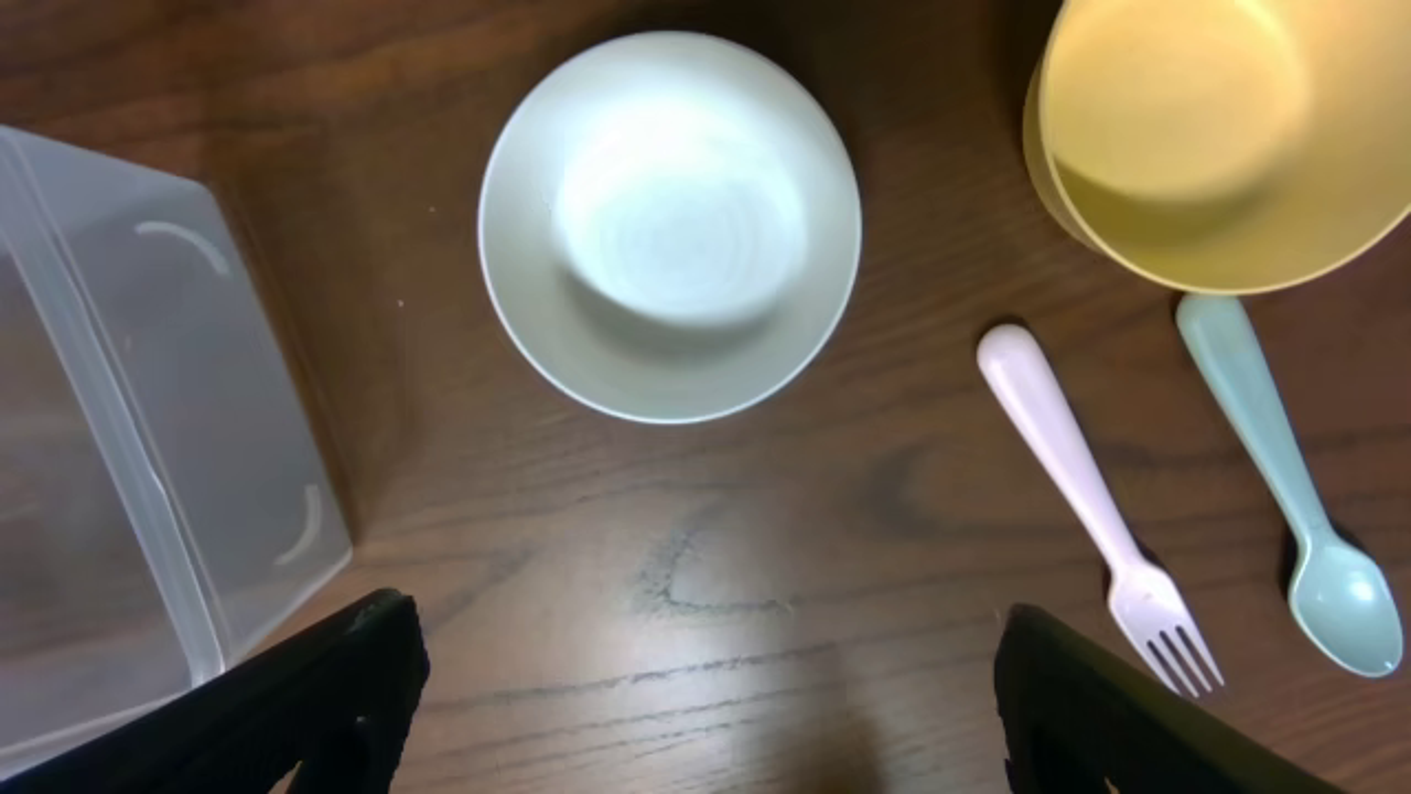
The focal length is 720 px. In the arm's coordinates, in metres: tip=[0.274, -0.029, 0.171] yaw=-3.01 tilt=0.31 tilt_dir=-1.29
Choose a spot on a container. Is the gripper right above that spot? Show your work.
Container: pixel (173, 537)
Spot straight below the gripper: (722, 426)
Error right in the picture ≈ -0.146 m
Error up in the picture ≈ -0.017 m
Picture right, in the arm's axes = (cos(yaw), sin(yaw)) = (cos(-3.01), sin(-3.01)) = (-0.991, -0.131)
Picture up, in the arm's axes = (-sin(yaw), cos(yaw)) = (0.131, -0.991)
Move = error right × picture right + error up × picture up = -0.146 × (-0.991, -0.131) + (-0.017) × (0.131, -0.991) = (0.142, 0.036) m
Goal = tip + move = (0.274, -0.029) + (0.142, 0.036) = (0.416, 0.007) m
Distance to move = √(0.142² + 0.036²) = 0.146 m
Lined up (within 0.02 m)? 0.146 ≥ 0.02, so no
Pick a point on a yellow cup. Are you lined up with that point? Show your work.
Yellow cup: pixel (1218, 109)
Spot straight below the gripper: (722, 426)
Error right in the picture ≈ 0.171 m
Error up in the picture ≈ 0.117 m
Picture right, in the arm's axes = (cos(yaw), sin(yaw)) = (cos(-3.01), sin(-3.01)) = (-0.991, -0.131)
Picture up, in the arm's axes = (-sin(yaw), cos(yaw)) = (0.131, -0.991)
Move = error right × picture right + error up × picture up = 0.171 × (-0.991, -0.131) + 0.117 × (0.131, -0.991) = (-0.154, -0.138) m
Goal = tip + move = (0.274, -0.029) + (-0.154, -0.138) = (0.120, -0.167) m
Distance to move = √((-0.154)² + (-0.138)²) = 0.207 m
Lined up (within 0.02 m)? 0.207 ≥ 0.02, so no
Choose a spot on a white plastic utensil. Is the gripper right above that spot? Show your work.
White plastic utensil: pixel (1154, 618)
Spot straight below the gripper: (722, 426)
Error right in the picture ≈ 0.169 m
Error up in the picture ≈ -0.073 m
Picture right, in the arm's axes = (cos(yaw), sin(yaw)) = (cos(-3.01), sin(-3.01)) = (-0.991, -0.131)
Picture up, in the arm's axes = (-sin(yaw), cos(yaw)) = (0.131, -0.991)
Move = error right × picture right + error up × picture up = 0.169 × (-0.991, -0.131) + (-0.073) × (0.131, -0.991) = (-0.177, 0.050) m
Goal = tip + move = (0.274, -0.029) + (-0.177, 0.050) = (0.097, 0.021) m
Distance to move = √((-0.177)² + 0.050²) = 0.184 m
Lined up (within 0.02 m)? 0.184 ≥ 0.02, so no
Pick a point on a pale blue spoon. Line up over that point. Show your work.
Pale blue spoon: pixel (1339, 594)
Spot straight below the gripper: (722, 426)
Error right in the picture ≈ 0.235 m
Error up in the picture ≈ -0.059 m
Picture right, in the arm's axes = (cos(yaw), sin(yaw)) = (cos(-3.01), sin(-3.01)) = (-0.991, -0.131)
Picture up, in the arm's axes = (-sin(yaw), cos(yaw)) = (0.131, -0.991)
Move = error right × picture right + error up × picture up = 0.235 × (-0.991, -0.131) + (-0.059) × (0.131, -0.991) = (-0.241, 0.028) m
Goal = tip + move = (0.274, -0.029) + (-0.241, 0.028) = (0.033, -0.001) m
Distance to move = √((-0.241)² + 0.028²) = 0.243 m
Already lined up (within 0.02 m)? 0.243 ≥ 0.02, so no
